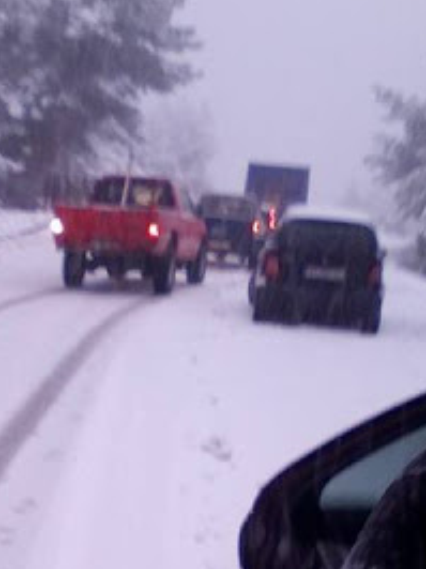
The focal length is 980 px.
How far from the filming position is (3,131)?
40.8 metres

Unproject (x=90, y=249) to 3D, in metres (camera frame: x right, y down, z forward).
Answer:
(-2.10, -0.60, 16.96)

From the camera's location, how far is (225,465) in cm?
715

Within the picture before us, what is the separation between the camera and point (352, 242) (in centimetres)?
1536

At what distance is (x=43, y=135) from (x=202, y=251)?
2251cm

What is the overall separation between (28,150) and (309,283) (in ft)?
95.2

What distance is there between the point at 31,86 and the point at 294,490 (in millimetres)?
39831

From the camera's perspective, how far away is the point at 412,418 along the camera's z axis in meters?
2.78

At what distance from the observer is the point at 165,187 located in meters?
18.9

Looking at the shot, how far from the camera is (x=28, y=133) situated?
4179cm

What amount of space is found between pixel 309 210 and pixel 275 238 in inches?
39.6

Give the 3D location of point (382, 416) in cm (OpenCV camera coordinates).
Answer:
(47, 37, 279)

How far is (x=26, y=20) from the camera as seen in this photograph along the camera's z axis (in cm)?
4036

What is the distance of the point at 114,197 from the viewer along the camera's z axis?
756 inches

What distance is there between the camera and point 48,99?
41064 millimetres

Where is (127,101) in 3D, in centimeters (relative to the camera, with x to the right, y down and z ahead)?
(-369, -766, 4283)

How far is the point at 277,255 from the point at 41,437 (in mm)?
8338

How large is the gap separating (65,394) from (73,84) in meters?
34.0
